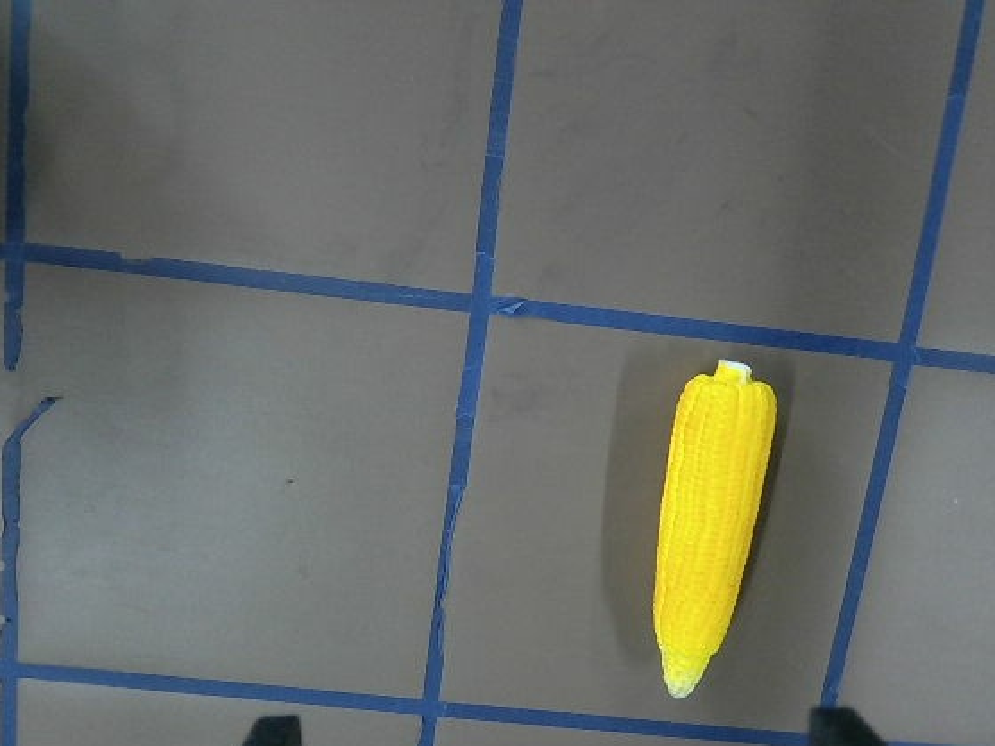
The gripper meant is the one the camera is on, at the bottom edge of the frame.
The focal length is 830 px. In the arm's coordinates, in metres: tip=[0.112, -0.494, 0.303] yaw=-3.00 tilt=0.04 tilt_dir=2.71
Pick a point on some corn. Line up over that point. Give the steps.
Corn: at (713, 519)
Where the gripper would land: (492, 460)
Error right in the image ≈ 0.111 m
Error up in the image ≈ -0.027 m
Image right, in the arm's axes = (cos(yaw), sin(yaw)) = (cos(-3.00), sin(-3.00)) = (-0.990, -0.141)
Image up, in the arm's axes = (-sin(yaw), cos(yaw)) = (0.141, -0.990)
Move = error right × image right + error up × image up = 0.111 × (-0.990, -0.141) + (-0.027) × (0.141, -0.990) = (-0.114, 0.011) m
Target = tip + move = (0.112, -0.494) + (-0.114, 0.011) = (-0.002, -0.483) m
Distance to move = √((-0.114)² + 0.011²) = 0.115 m
Lined up to begin with (within 0.02 m)? 0.115 ≥ 0.02, so no
